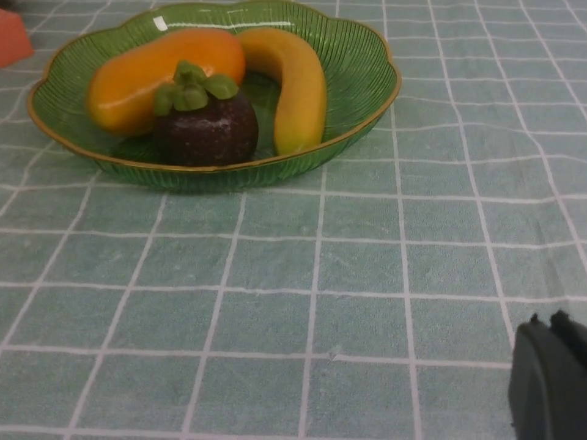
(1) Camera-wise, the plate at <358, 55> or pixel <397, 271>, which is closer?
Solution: pixel <397, 271>
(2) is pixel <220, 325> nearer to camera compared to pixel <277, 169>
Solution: yes
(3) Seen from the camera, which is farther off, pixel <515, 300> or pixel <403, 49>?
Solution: pixel <403, 49>
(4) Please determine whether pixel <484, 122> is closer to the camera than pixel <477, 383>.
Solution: no
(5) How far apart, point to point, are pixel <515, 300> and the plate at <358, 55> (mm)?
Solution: 244 millimetres
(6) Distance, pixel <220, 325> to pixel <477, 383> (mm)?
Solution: 123 millimetres
